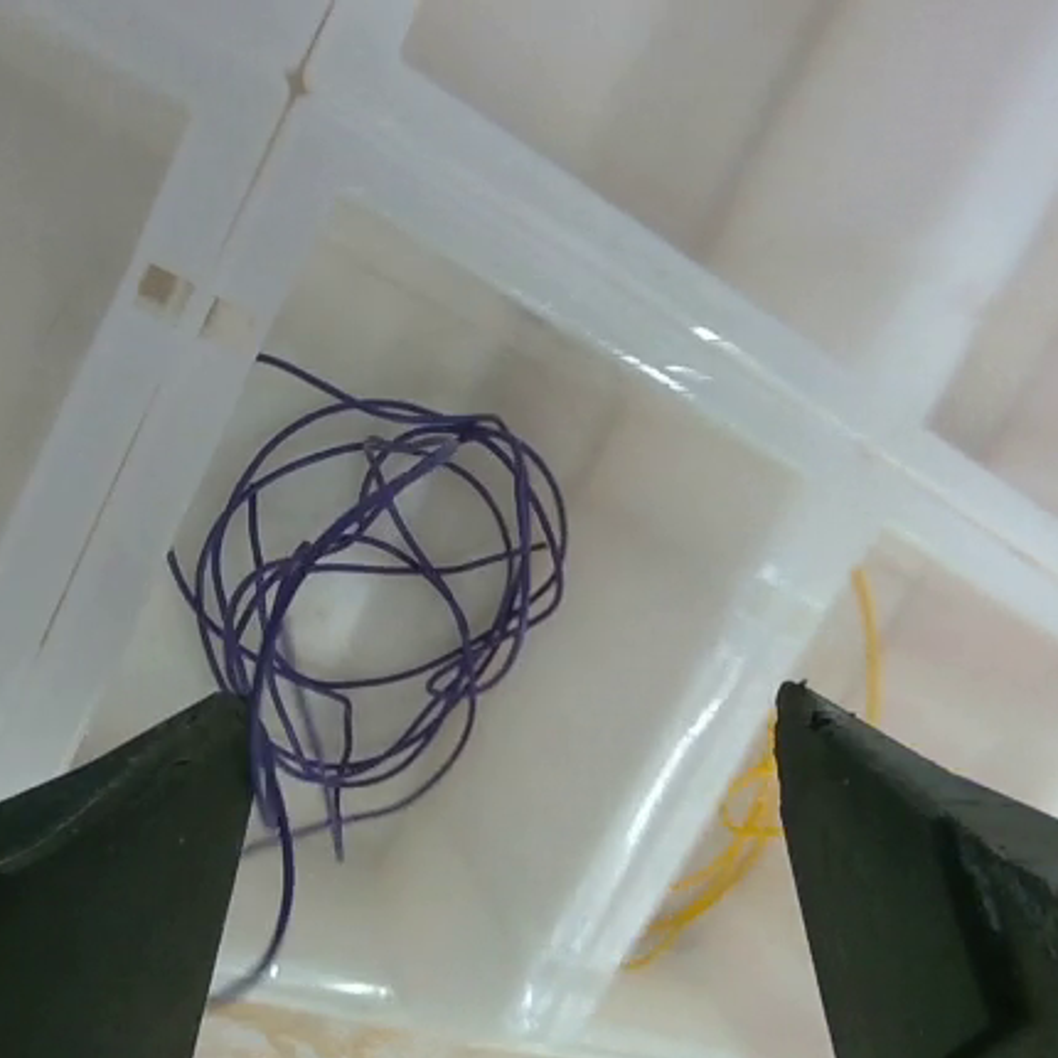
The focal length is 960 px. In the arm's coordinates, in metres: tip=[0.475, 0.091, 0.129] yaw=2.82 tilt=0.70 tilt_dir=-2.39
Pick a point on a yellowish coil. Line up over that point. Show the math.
Yellowish coil: at (751, 823)
Where the gripper would land: (363, 567)
Offset right in the picture ≈ 0.123 m
Offset up in the picture ≈ -0.098 m
Picture right, in the arm's axes = (cos(yaw), sin(yaw)) = (cos(2.82), sin(2.82)) = (-0.949, 0.316)
Picture up, in the arm's axes = (-sin(yaw), cos(yaw)) = (-0.316, -0.949)
Move = offset right × picture right + offset up × picture up = 0.123 × (-0.949, 0.316) + (-0.098) × (-0.316, -0.949) = (-0.086, 0.132) m
New position = tip + move = (0.475, 0.091) + (-0.086, 0.132) = (0.389, 0.223) m
Length of the move = √((-0.086)² + 0.132²) = 0.158 m
Lined up to begin with (within 0.02 m)? 0.158 ≥ 0.02, so no
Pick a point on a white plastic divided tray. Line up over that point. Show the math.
White plastic divided tray: at (832, 289)
Where the gripper would land: (363, 567)
Offset right in the picture ≈ 0.086 m
Offset up in the picture ≈ 0.064 m
Picture right, in the arm's axes = (cos(yaw), sin(yaw)) = (cos(2.82), sin(2.82)) = (-0.949, 0.316)
Picture up, in the arm's axes = (-sin(yaw), cos(yaw)) = (-0.316, -0.949)
Move = offset right × picture right + offset up × picture up = 0.086 × (-0.949, 0.316) + 0.064 × (-0.316, -0.949) = (-0.102, -0.034) m
New position = tip + move = (0.475, 0.091) + (-0.102, -0.034) = (0.373, 0.057) m
Length of the move = √((-0.102)² + (-0.034)²) = 0.108 m
Lined up to begin with (within 0.02 m)? 0.108 ≥ 0.02, so no
